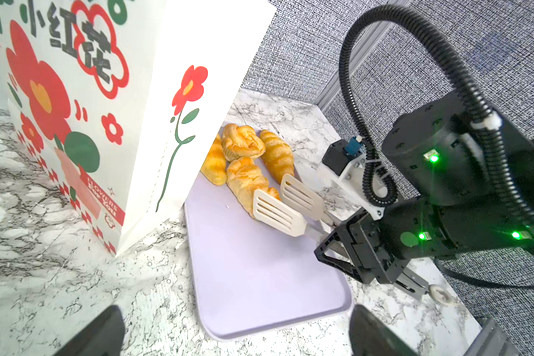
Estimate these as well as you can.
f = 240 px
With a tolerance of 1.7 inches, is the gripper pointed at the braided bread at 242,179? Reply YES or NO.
NO.
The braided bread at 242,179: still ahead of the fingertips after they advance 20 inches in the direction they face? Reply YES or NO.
NO.
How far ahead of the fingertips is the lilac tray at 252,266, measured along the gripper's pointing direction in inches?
8.1 inches.
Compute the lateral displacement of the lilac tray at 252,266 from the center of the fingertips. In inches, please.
Right: 1.2 inches.
